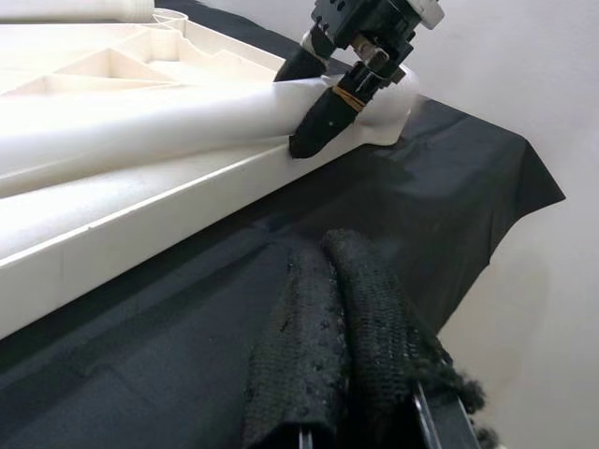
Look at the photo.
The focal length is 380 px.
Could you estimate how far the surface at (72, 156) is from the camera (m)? Roughly 0.146 m
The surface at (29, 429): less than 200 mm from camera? Yes
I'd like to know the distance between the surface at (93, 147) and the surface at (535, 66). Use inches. Roughly 22.2 in
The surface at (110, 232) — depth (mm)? Roughly 150 mm
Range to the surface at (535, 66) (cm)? Roughly 51.0 cm
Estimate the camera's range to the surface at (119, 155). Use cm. Roughly 15.9 cm
